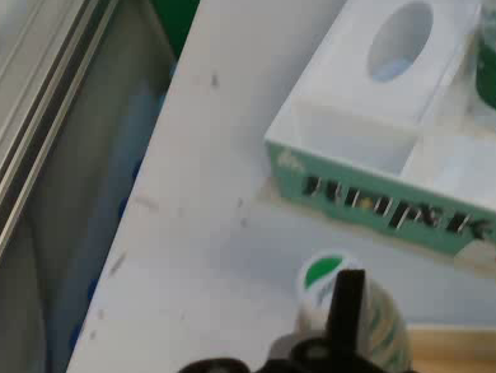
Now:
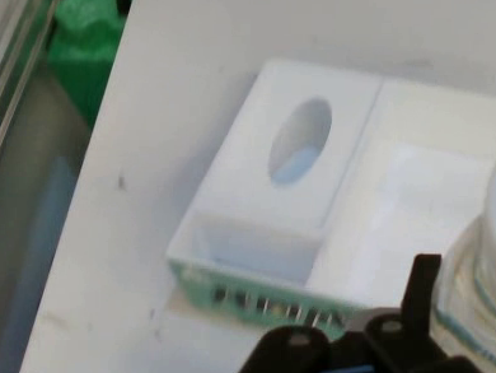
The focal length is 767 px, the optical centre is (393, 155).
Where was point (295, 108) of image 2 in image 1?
[396, 9]
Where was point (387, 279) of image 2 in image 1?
[478, 181]
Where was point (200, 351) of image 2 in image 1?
[287, 241]
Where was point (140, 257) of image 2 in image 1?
[232, 150]
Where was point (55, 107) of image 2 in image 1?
[143, 27]
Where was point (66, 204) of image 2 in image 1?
[147, 124]
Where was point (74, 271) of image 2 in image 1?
[167, 159]
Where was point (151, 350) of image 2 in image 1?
[240, 237]
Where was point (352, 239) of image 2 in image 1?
[445, 145]
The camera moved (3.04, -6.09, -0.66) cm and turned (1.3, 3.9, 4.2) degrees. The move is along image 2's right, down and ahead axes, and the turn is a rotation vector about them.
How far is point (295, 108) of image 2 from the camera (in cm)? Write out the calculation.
In image 1: (396, 9)
Lens distortion: small
With the camera's turn undone = (396, 9) rotated by (-1.3, -3.9, -4.2) degrees = (334, 29)
Disparity in y = 29 - 108 = -79 px
Pixels from centre = 29 - 155 = -126 px
Depth = (focal length · move down - pixels from centre · move ahead) / disparity = (767 · (-6.09) - (-126) · (-0.66)) / (-79) = (-4671.03 - 83.16) / (-79) = -4754.19 / (-79) = 60.2 cm
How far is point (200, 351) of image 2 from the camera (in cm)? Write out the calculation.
In image 1: (287, 241)
Lens distortion: small
With the camera's turn undone = (287, 241) rotated by (-1.3, -3.9, -4.2) degrees = (240, 269)
Disparity in y = 269 - 351 = -82 px
Pixels from centre = 269 - 155 = 114 px
Depth = (focal length · move down - pixels from centre · move ahead) / disparity = (767 · (-6.09) - 114 · (-0.66)) / (-82) = (-4671.03 - (-75.24)) / (-82) = -4595.79 / (-82) = 56.0 cm
